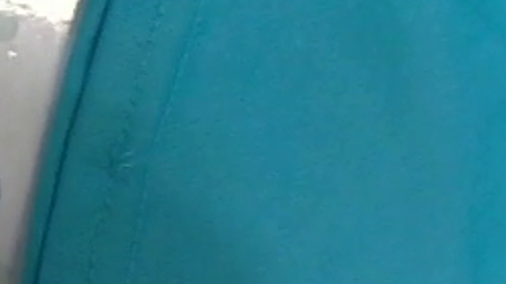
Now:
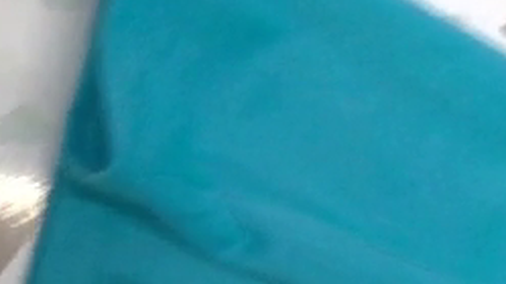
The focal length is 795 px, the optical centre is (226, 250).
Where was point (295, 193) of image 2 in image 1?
out of view
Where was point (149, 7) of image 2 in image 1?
out of view
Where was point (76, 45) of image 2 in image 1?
out of view
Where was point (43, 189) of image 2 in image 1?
out of view
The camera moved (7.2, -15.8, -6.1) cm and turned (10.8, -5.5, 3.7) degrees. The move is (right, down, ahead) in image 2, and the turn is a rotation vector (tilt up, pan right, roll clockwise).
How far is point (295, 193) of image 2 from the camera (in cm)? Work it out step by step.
Match in image 1: out of view, so can't triangulate
Estimated depth ≈ 24.3 cm
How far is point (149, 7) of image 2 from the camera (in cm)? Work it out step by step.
Match in image 1: out of view, so can't triangulate
Estimated depth ≈ 21.3 cm
